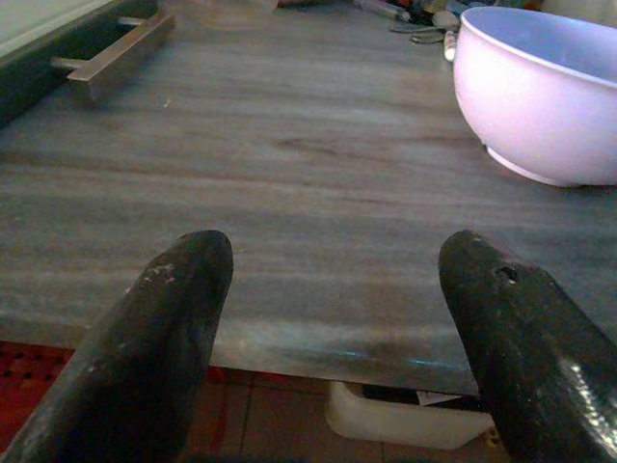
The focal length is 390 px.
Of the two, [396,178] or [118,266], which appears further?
[396,178]

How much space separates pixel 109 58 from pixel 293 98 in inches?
4.19

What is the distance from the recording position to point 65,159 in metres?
0.172

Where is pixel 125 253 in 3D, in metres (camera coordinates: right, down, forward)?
(-0.068, 0.008, 0.141)

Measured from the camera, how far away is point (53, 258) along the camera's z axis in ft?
0.442

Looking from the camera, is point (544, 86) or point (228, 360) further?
point (544, 86)

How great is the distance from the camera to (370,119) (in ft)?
0.798

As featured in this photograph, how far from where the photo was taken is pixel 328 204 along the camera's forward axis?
0.175 m

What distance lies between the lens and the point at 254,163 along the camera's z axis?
0.190 meters

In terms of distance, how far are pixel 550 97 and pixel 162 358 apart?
0.178 meters

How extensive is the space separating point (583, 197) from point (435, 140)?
0.277ft

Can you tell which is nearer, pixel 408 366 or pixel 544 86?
pixel 408 366

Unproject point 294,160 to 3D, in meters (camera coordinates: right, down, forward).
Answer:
(-0.010, -0.036, 0.197)

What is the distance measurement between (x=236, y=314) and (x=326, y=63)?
0.240 m

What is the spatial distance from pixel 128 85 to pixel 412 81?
20.1 centimetres

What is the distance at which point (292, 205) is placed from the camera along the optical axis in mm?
172

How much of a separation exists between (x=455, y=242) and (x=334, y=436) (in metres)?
0.793

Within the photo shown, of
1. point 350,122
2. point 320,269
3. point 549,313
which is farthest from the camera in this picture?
point 350,122

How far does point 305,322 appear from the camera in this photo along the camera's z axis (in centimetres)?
13.0

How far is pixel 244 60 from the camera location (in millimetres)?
287

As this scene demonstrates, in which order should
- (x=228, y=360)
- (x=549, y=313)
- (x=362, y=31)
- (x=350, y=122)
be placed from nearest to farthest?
(x=549, y=313)
(x=228, y=360)
(x=350, y=122)
(x=362, y=31)

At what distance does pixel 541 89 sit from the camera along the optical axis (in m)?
0.165

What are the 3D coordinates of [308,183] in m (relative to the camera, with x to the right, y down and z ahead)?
(-0.003, -0.022, 0.185)
